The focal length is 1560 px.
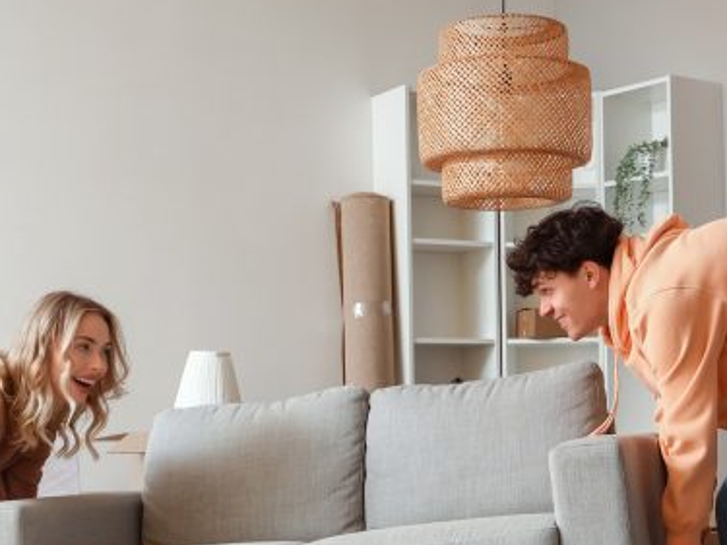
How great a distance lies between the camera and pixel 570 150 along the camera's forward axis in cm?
451

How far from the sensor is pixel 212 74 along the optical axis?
19.7 ft

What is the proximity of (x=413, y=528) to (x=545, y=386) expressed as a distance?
526 mm

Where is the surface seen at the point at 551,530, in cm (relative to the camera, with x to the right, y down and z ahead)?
(34, 46, 278)

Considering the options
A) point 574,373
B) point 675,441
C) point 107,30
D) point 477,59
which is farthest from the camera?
point 107,30

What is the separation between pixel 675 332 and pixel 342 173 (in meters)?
3.70

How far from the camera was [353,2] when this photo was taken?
20.9ft

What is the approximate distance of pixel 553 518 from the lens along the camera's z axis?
9.27ft

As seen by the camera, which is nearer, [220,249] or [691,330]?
[691,330]

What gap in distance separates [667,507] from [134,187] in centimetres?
345

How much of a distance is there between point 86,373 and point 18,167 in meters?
2.46

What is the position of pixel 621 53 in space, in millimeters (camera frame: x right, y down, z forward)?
(1062, -908, 6421)

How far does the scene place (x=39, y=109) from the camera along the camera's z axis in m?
5.65

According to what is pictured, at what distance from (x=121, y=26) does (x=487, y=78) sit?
6.23 ft

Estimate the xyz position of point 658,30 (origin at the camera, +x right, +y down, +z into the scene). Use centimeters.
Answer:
(118, -98, 625)

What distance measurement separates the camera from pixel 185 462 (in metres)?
3.57

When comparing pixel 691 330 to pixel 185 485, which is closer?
pixel 691 330

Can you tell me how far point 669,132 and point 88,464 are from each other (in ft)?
7.86

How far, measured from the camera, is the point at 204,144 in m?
5.97

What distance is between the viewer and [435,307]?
630cm

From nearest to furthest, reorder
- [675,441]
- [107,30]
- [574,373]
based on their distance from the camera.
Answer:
[675,441], [574,373], [107,30]

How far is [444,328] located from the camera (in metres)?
6.29

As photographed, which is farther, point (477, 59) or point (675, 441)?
point (477, 59)
